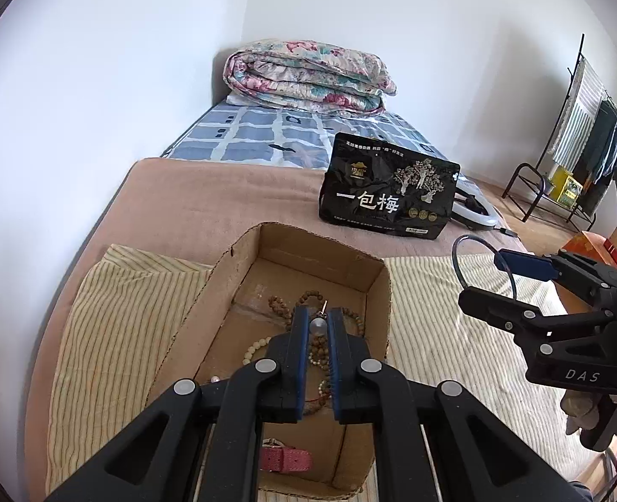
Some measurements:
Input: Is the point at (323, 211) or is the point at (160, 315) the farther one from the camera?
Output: The point at (323, 211)
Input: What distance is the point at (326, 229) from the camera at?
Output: 0.431 m
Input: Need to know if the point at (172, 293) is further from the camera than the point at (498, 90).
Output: Nope
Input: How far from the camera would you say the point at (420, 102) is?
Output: 1.413 m
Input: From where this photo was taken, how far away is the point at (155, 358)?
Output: 0.221 m
